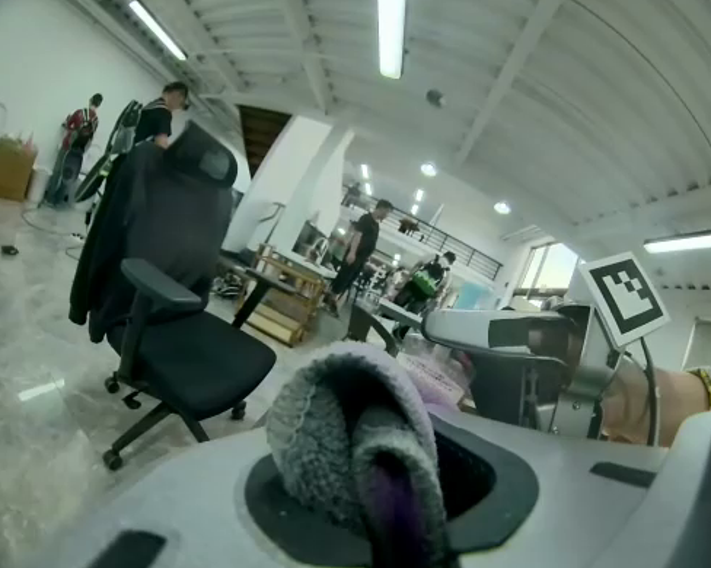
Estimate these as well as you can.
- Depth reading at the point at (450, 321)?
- I'd say 0.5ft.
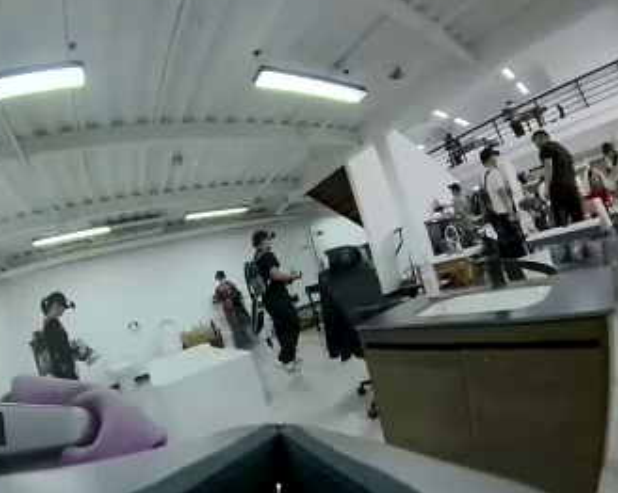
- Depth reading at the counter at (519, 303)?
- I'd say 2.4ft.
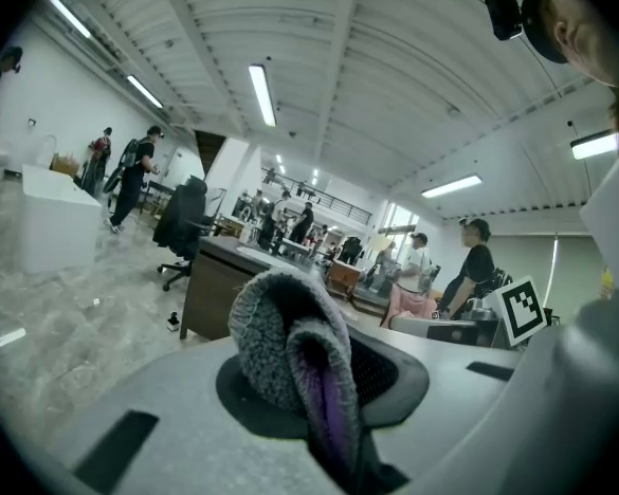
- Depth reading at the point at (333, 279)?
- I'd say 11.6ft.
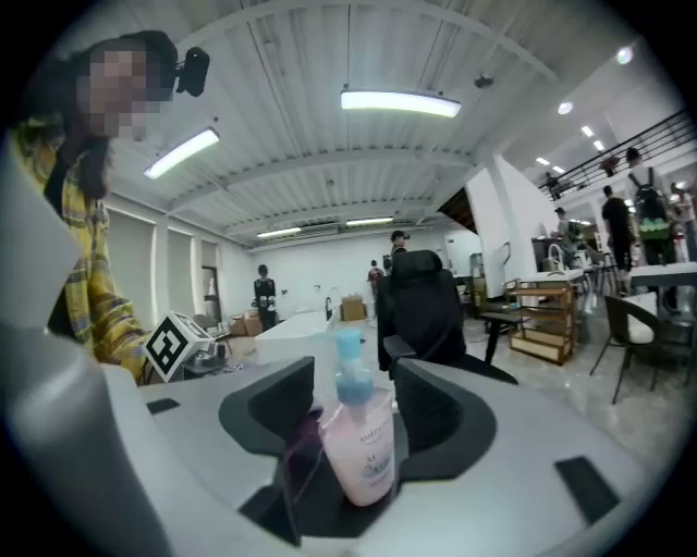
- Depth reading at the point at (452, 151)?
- I'd say 6.8ft.
